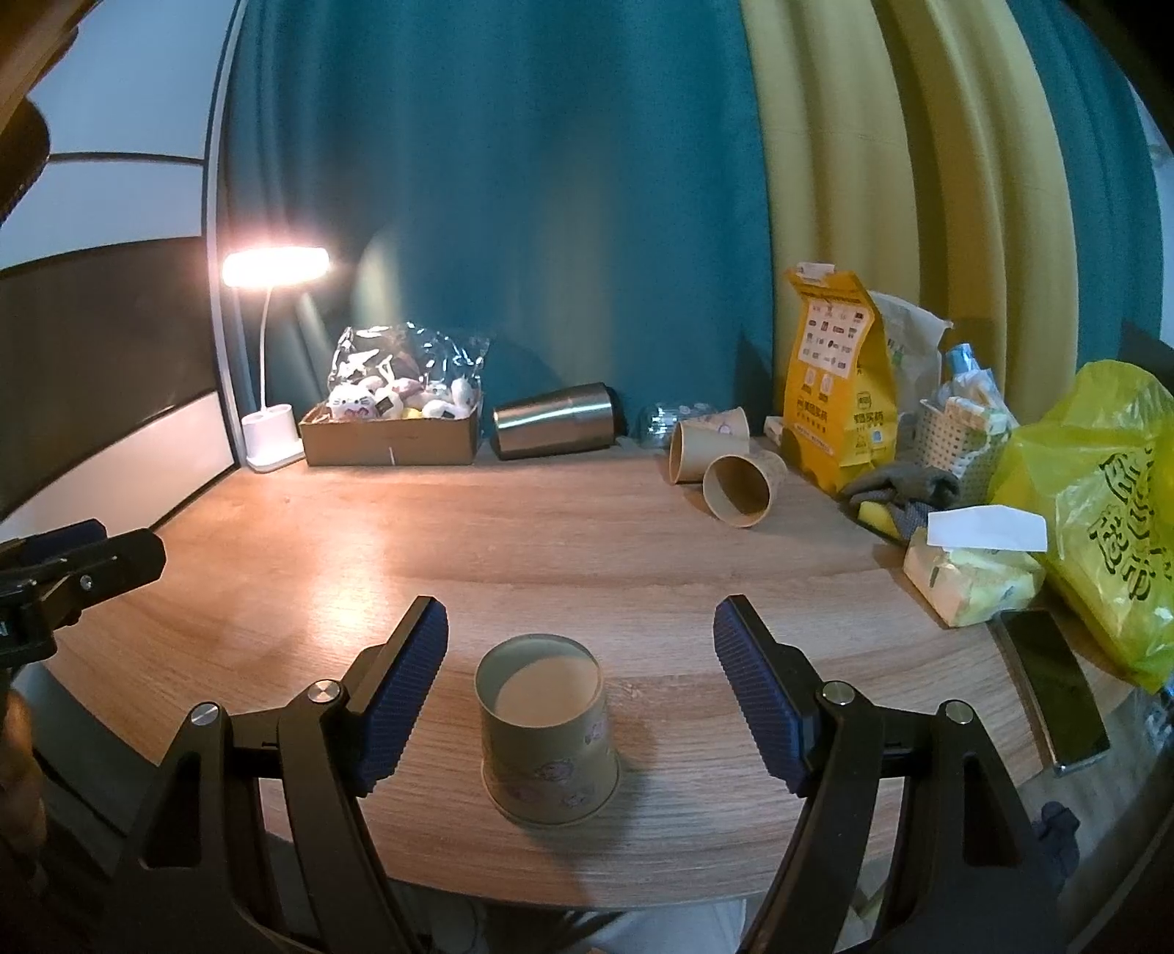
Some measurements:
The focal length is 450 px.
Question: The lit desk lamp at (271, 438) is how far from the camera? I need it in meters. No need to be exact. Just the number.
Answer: 0.57

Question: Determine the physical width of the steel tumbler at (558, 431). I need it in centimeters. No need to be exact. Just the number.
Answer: 8

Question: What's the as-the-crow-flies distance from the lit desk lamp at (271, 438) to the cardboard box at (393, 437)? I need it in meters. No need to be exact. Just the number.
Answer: 0.23

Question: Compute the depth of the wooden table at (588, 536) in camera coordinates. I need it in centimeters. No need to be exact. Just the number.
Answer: 42

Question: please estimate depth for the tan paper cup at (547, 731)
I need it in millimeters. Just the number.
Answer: 149

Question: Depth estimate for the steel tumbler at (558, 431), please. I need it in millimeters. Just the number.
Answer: 573

